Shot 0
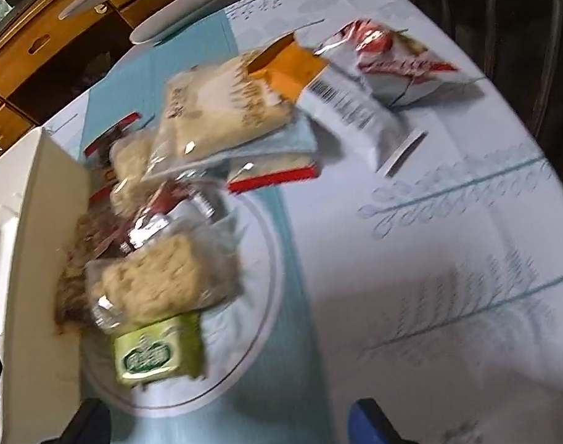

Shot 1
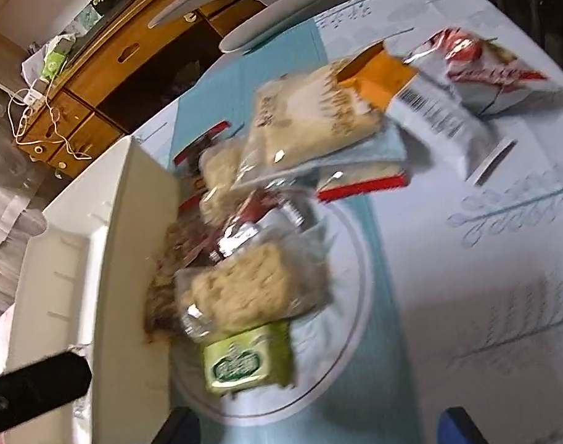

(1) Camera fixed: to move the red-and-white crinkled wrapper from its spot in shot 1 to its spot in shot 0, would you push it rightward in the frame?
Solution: no
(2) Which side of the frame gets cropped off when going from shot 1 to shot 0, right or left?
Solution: left
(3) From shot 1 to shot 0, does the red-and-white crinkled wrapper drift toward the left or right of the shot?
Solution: left
